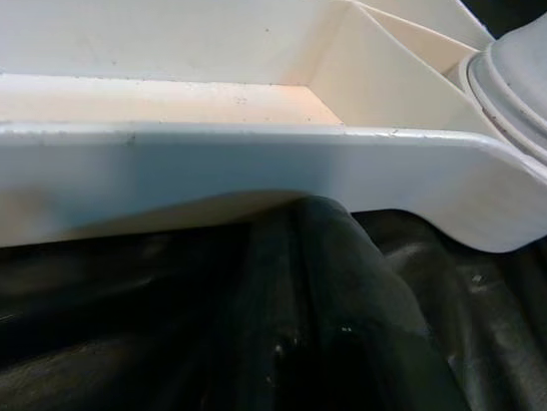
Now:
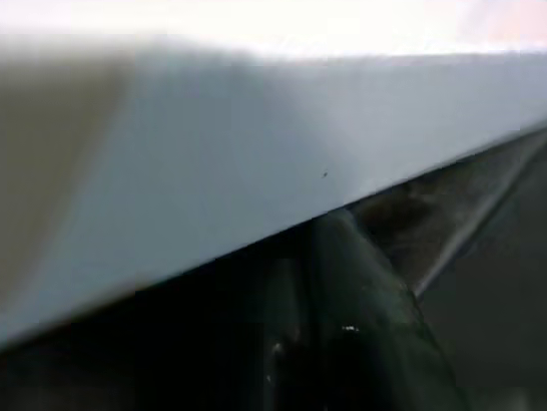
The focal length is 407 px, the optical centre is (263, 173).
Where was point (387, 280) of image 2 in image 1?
on the gripper
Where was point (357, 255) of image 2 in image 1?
on the gripper
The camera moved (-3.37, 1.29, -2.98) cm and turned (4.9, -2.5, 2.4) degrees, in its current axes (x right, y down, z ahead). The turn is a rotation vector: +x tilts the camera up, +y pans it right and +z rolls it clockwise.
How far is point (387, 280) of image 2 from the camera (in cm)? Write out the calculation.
In image 1: it moves with the camera, so can't triangulate
Depth ≈ 6.3 cm
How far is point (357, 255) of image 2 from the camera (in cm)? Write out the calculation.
In image 1: it moves with the camera, so can't triangulate
Depth ≈ 6.4 cm
